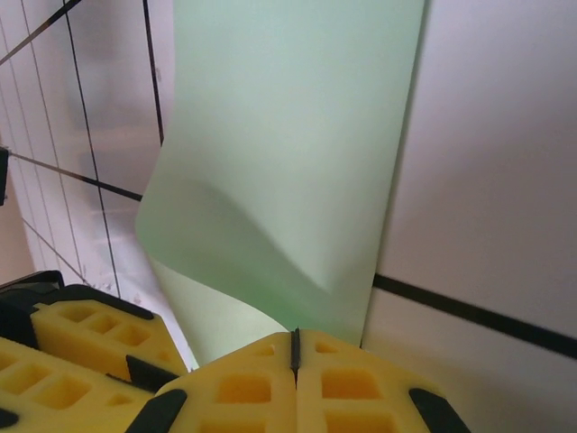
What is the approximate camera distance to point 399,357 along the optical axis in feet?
0.29

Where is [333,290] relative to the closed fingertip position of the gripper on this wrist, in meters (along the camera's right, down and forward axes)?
(0.010, -0.015, 0.005)

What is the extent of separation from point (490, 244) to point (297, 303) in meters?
0.06

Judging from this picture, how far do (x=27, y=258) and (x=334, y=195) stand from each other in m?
0.64

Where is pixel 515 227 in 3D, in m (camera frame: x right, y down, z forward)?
(0.040, 0.001, 0.063)

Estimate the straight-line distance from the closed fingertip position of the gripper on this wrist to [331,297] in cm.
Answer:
1.8

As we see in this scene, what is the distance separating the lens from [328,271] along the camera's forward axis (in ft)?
0.32

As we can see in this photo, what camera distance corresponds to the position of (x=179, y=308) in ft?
0.58

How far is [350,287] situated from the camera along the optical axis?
94mm

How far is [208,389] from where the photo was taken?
0.06 m

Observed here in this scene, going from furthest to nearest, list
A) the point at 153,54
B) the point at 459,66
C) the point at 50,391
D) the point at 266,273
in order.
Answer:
1. the point at 153,54
2. the point at 266,273
3. the point at 50,391
4. the point at 459,66

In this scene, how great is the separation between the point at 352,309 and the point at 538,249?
4.7cm

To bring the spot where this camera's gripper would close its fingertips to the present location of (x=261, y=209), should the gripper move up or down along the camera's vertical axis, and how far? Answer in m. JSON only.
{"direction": "up", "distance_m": 0.038}

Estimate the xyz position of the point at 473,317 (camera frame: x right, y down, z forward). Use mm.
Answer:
(38, 20, 72)

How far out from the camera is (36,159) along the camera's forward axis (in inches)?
13.98

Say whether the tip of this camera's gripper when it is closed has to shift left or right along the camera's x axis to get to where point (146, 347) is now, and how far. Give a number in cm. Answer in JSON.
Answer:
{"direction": "left", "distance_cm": 4.9}

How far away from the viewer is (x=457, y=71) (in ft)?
0.21

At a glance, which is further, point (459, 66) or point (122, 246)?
point (122, 246)

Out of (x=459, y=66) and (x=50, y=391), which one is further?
(x=50, y=391)

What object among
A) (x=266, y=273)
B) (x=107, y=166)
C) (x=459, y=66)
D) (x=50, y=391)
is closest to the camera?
(x=459, y=66)

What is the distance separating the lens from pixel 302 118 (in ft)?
0.30

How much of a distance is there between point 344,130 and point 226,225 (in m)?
0.06

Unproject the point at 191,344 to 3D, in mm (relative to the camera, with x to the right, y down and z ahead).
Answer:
(-48, 62, 178)

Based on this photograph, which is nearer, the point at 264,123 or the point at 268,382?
the point at 268,382

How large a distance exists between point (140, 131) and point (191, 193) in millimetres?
48

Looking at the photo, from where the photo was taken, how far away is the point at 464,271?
0.233ft

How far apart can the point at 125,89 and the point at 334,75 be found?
12.3 cm
